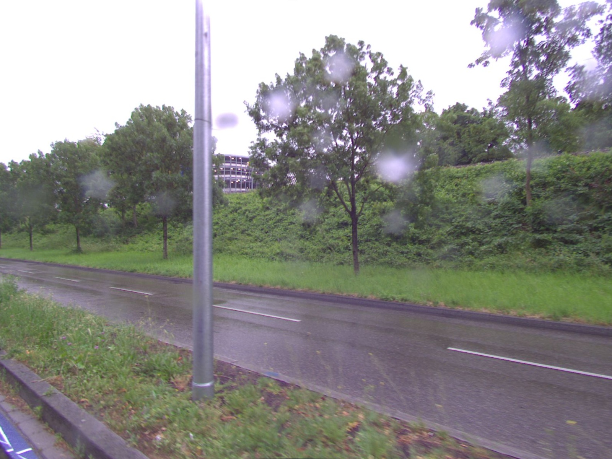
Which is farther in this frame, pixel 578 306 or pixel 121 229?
pixel 121 229

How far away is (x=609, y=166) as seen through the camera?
1763cm

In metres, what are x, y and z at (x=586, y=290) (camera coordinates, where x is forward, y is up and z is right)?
(10.30, -1.57, 7.41)

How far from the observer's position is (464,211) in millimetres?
19905

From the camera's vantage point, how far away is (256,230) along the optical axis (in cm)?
2851

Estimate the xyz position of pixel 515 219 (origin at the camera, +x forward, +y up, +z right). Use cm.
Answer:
(1778, 46, 961)

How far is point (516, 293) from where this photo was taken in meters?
10.0

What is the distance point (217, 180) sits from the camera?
2521 centimetres

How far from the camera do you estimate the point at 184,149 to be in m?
22.9

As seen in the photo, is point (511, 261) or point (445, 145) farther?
point (445, 145)

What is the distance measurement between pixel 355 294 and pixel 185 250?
65.9 feet

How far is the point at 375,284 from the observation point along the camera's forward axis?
12.0m

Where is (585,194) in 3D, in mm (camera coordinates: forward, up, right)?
(17472, 1525, 12524)

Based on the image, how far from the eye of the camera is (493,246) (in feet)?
51.8

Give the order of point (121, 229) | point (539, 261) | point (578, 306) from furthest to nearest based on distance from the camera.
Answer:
point (121, 229)
point (539, 261)
point (578, 306)

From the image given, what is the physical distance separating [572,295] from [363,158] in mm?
9204

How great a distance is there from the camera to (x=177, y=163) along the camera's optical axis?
27369 millimetres

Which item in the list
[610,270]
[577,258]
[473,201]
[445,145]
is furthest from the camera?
[473,201]

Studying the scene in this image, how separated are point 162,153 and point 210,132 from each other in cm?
2128

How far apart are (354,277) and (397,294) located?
303cm

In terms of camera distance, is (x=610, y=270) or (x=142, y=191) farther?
(x=142, y=191)

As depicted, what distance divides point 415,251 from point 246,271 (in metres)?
7.80

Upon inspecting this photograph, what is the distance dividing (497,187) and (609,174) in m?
4.64
